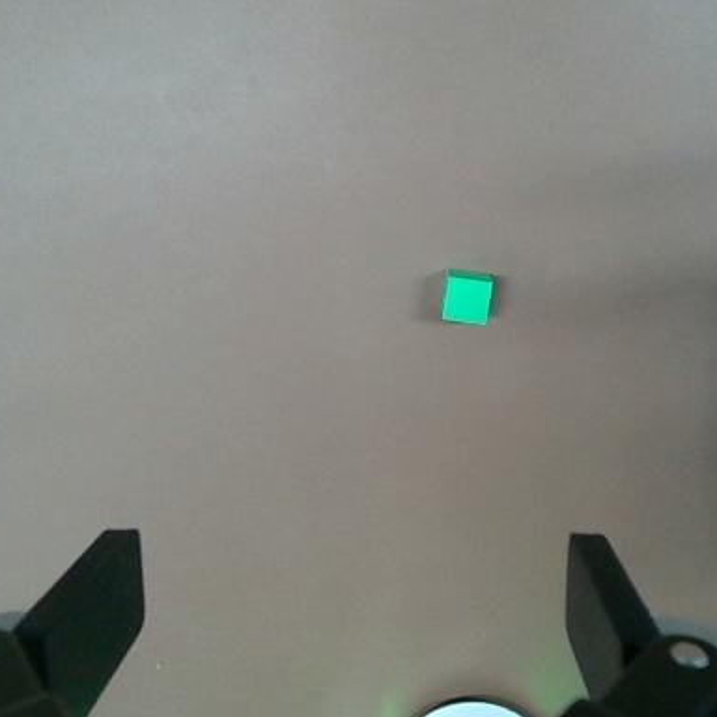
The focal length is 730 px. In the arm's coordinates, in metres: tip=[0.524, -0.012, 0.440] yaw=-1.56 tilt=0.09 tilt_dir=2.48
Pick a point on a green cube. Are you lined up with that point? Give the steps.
Green cube: pixel (467, 288)
Where the gripper would land: (418, 299)
Error right in the image ≈ 0.039 m
Error up in the image ≈ 0.011 m
Image right, in the arm's axes = (cos(yaw), sin(yaw)) = (cos(-1.56), sin(-1.56)) = (0.011, -1.000)
Image up, in the arm's axes = (-sin(yaw), cos(yaw)) = (1.000, 0.011)
Move = error right · image right + error up · image up = 0.039 · (0.011, -1.000) + 0.011 · (1.000, 0.011) = (0.011, -0.039) m
Goal = tip + move = (0.524, -0.012) + (0.011, -0.039) = (0.535, -0.051) m
Distance to move = √(0.011² + (-0.039)²) = 0.041 m
Lined up (within 0.02 m)? 0.041 ≥ 0.02, so no
